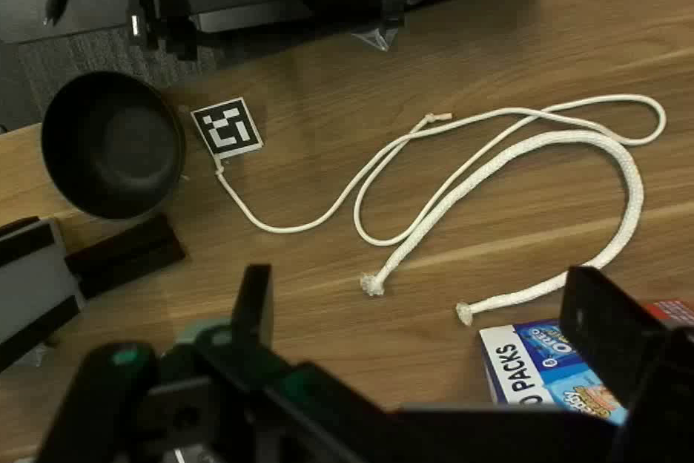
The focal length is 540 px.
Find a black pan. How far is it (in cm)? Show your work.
Location: (112, 134)
Endpoints: (113, 73), (113, 218)
Size in pixels = 218 - 73 = 145 px
Actual size ≈ 17.2 cm
Depth = focal length * actual size / size in pixels = 540 * 17.2 / 145 = 64.1 cm
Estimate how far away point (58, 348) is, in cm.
78.3
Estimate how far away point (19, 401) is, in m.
0.816
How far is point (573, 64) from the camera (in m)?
0.597
